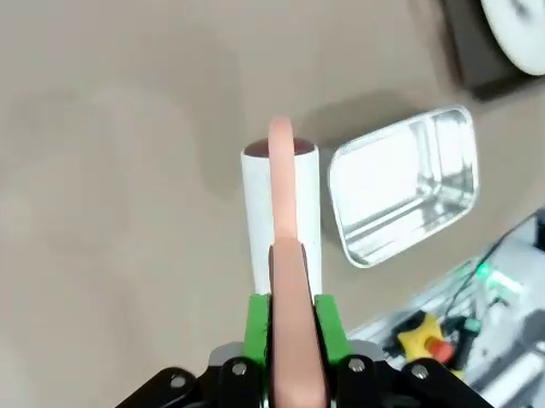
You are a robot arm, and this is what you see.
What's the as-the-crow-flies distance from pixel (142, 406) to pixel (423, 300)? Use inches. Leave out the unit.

28.5

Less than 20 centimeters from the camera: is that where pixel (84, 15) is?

No.

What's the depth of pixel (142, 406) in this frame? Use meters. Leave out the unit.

0.088

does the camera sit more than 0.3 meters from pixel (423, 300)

Yes.

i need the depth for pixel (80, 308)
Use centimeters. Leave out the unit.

33.5

